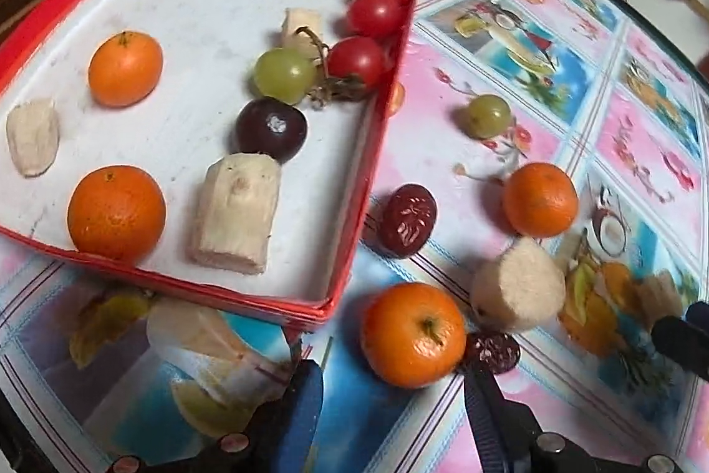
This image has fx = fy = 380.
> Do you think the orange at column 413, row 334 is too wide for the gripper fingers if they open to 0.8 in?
Yep.
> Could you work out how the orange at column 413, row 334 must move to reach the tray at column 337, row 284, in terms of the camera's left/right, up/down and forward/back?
0.9 in to the left; 0.6 in up; 0.1 in back.
